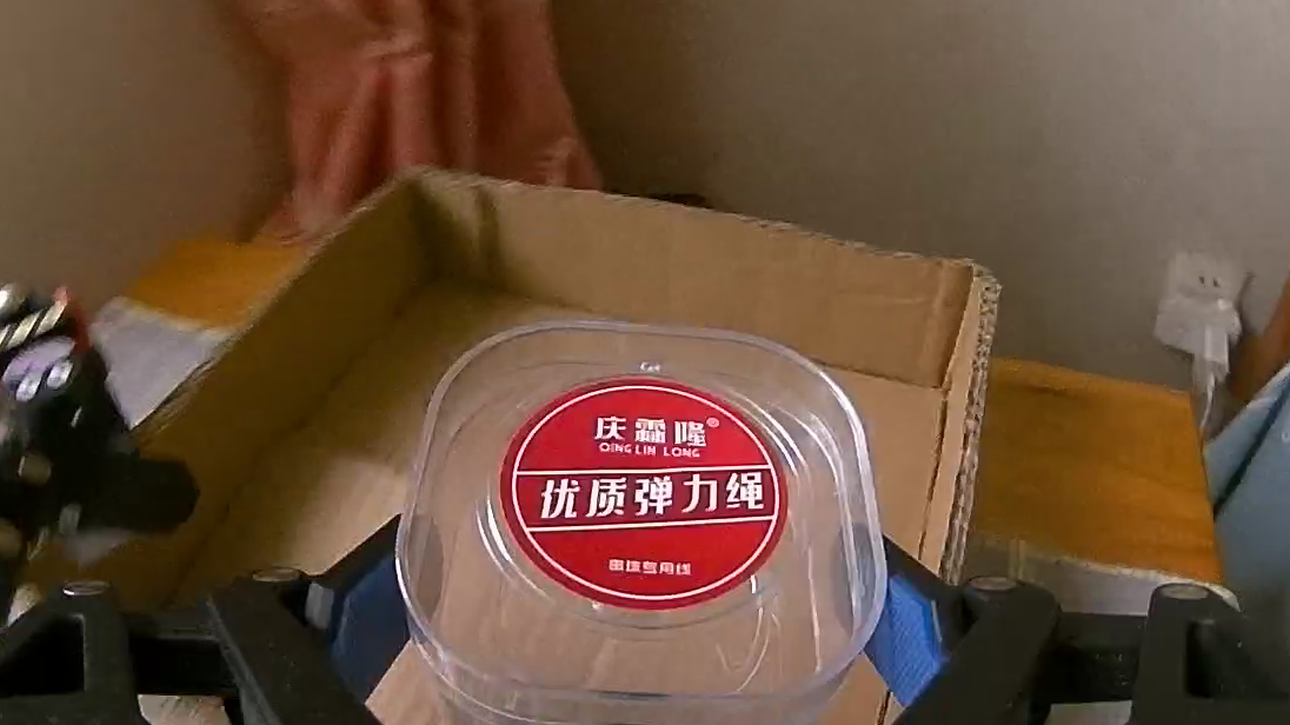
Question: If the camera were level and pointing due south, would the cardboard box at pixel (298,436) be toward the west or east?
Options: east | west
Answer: east

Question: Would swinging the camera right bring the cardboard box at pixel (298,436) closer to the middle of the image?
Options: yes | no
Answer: no

